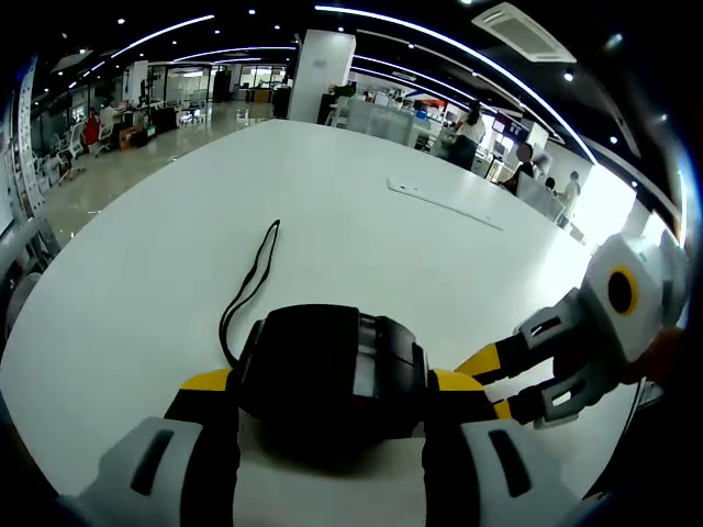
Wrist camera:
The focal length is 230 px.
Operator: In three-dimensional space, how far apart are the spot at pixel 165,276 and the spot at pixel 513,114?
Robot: approximately 297 inches
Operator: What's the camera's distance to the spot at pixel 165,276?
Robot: approximately 7 inches
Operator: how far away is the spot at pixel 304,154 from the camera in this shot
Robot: approximately 19 inches
